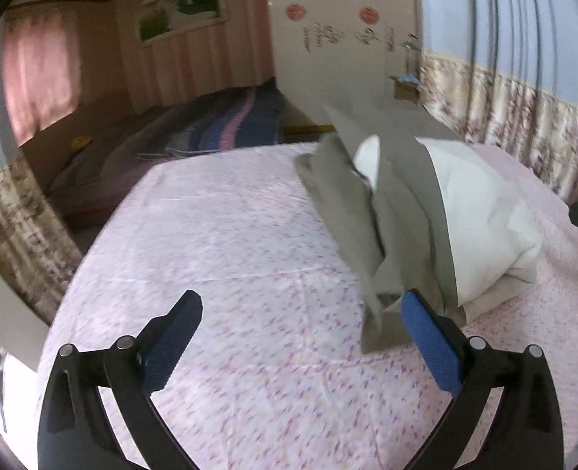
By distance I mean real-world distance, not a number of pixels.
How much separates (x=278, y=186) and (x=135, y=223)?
0.890 feet

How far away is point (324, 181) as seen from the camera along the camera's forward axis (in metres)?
0.261

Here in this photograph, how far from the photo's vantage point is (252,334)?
21.9cm

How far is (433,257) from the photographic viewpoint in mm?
176

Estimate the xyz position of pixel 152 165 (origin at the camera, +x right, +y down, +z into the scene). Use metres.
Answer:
(-0.838, -0.410, 1.280)

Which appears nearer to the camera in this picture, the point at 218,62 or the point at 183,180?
the point at 183,180

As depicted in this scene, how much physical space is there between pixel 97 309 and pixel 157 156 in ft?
4.169

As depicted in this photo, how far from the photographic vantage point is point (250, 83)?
8.632 feet

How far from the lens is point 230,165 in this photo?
48.9 centimetres

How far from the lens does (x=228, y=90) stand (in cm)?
252.5

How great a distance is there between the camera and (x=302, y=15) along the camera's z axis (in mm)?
1655

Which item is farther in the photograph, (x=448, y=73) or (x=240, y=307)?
(x=448, y=73)

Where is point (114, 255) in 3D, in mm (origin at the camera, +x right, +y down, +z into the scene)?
(-283, 36, 319)

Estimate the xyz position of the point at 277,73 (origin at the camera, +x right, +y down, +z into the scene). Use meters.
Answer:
(-0.133, -1.654, 2.107)

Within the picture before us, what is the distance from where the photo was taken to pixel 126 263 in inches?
11.97

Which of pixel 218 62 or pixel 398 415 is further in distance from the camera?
pixel 218 62

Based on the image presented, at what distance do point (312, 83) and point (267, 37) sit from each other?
3.107 feet

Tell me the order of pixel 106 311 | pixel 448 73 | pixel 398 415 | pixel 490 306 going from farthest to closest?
1. pixel 448 73
2. pixel 106 311
3. pixel 490 306
4. pixel 398 415

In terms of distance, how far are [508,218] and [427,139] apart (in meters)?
0.140

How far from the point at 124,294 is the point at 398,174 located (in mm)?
358

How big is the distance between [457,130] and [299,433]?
0.709 m

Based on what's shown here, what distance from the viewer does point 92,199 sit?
140.0 cm

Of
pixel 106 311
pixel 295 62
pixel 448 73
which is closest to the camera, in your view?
pixel 106 311
